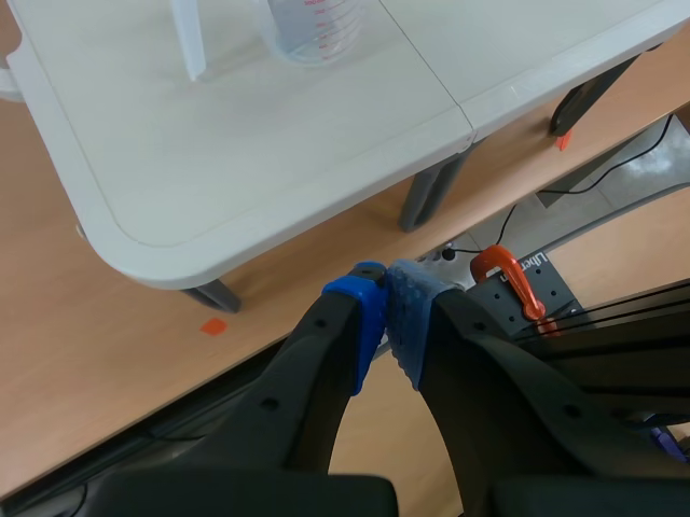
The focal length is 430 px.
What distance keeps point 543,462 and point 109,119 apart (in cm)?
33.5

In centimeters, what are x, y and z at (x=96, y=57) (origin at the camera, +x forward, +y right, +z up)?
(31.0, -18.6, 15.5)

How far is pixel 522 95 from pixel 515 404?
0.305 metres

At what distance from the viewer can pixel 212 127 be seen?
0.300m

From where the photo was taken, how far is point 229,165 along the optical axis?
29.3cm

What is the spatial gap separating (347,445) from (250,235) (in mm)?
304

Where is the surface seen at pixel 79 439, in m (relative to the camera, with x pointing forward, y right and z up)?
(0.453, -0.291, -0.187)

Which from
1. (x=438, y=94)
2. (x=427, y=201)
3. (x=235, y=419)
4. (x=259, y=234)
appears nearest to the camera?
(x=235, y=419)

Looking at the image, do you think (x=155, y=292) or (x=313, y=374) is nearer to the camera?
(x=313, y=374)

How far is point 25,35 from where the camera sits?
1.013 feet

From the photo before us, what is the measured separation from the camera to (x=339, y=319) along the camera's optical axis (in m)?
0.095

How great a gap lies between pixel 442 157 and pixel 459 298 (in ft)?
0.790

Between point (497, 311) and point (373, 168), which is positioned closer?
point (373, 168)

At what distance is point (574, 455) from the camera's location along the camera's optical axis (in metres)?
0.057

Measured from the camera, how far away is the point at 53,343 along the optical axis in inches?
18.73

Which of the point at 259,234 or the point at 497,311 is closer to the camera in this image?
the point at 259,234

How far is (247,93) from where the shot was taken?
30.8 centimetres

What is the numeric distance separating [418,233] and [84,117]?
357 millimetres

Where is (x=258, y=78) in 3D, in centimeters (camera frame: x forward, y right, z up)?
(31.1, -6.7, 14.0)

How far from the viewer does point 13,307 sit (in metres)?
0.484

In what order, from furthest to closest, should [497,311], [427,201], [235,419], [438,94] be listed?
1. [497,311]
2. [427,201]
3. [438,94]
4. [235,419]

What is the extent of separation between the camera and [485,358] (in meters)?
0.080

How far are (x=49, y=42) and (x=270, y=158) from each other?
7.50 inches
